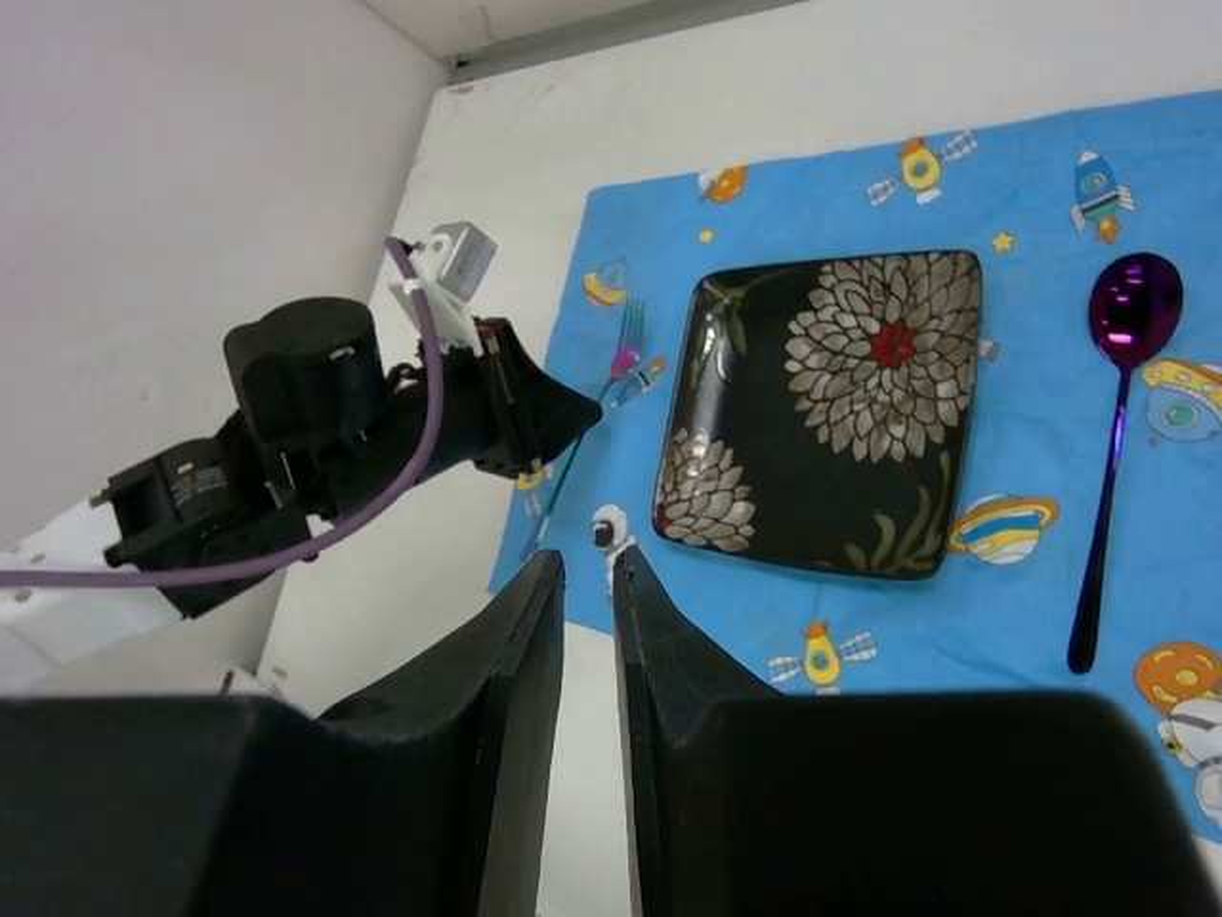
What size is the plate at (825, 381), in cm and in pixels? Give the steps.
Actual size: about 19.2 cm
Edge pixels: (794, 566), (845, 259)
Apparent size = sqrt((845 - 794)^2 + (566 - 259)^2) = 311 px
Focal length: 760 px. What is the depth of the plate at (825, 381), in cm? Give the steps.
Distance from the camera = focal length * actual size / apparent size = 760 * 19.2 / 311 = 46.9 cm
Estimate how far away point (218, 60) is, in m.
0.711
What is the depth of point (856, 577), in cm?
43.8
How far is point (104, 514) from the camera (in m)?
0.362
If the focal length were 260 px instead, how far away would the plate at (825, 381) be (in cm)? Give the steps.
Distance from the camera = focal length * actual size / apparent size = 260 * 19.2 / 311 = 16.1 cm
